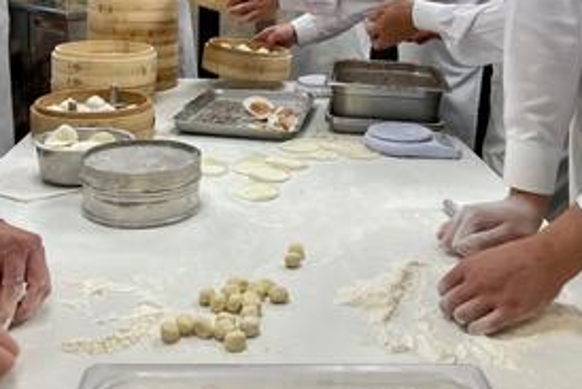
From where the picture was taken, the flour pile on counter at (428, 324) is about 1.46 metres away.
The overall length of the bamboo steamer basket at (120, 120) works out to 0.25 metres.
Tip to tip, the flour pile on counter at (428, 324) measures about 0.35 metres.
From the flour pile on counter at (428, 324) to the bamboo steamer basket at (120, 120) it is 0.79 metres.
